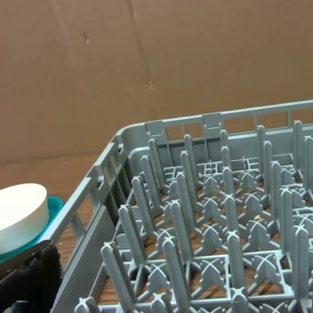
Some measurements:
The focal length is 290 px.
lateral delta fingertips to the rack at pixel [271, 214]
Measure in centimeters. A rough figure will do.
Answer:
Right by 9cm.
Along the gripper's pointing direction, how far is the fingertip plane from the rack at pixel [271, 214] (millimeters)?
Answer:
217mm.
